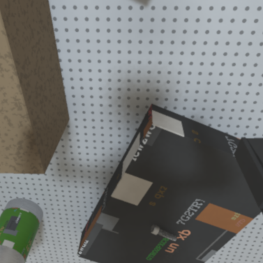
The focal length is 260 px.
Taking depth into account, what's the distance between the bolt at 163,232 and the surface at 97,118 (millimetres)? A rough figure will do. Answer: ~143mm
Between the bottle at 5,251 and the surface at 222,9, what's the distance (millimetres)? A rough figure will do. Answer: ~313mm
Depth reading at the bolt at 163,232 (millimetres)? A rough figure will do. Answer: ~291mm
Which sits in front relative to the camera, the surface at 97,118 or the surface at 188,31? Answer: The surface at 188,31
